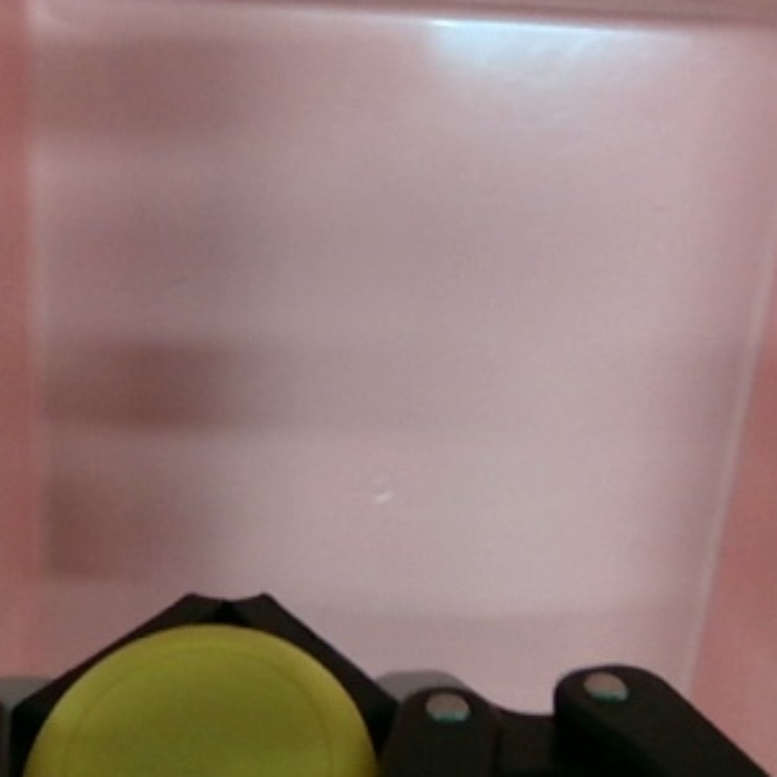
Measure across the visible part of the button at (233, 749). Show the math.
True size ~ 3.6 cm
Endpoints: (32, 749), (374, 749)
Apparent size = 374 - 32 = 342 px
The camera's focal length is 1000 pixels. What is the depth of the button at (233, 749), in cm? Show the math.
Depth = focal length * true size / apparent size = 1000 * 3.6 / 342 = 10.5 cm
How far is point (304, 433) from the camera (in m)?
0.307
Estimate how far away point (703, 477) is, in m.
0.302
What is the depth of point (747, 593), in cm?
28.6
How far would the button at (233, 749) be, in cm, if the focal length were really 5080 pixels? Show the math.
Depth = focal length * true size / apparent size = 5080 * 3.6 / 342 = 53.5 cm
